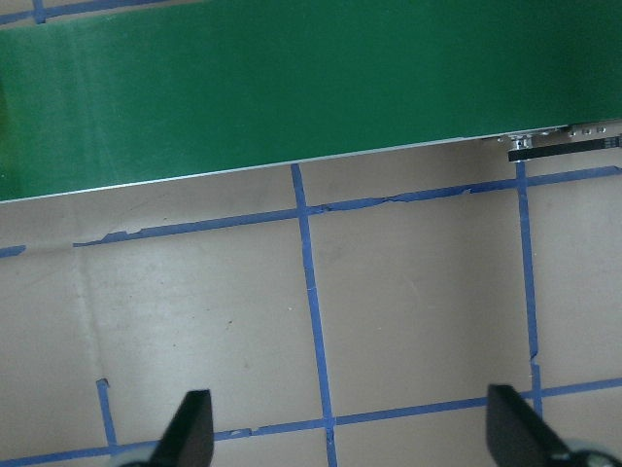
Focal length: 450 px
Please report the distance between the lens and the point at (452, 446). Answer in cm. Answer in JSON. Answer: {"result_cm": 51.7}
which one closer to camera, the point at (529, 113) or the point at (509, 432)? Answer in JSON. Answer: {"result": "point at (509, 432)"}
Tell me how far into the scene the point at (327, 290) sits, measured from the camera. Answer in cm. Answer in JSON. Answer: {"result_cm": 48.6}
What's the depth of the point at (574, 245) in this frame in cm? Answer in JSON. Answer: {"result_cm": 49.7}
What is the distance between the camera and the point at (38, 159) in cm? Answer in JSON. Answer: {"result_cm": 37.9}
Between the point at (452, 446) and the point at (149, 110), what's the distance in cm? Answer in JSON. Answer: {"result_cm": 47.9}
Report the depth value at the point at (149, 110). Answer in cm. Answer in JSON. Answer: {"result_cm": 38.3}
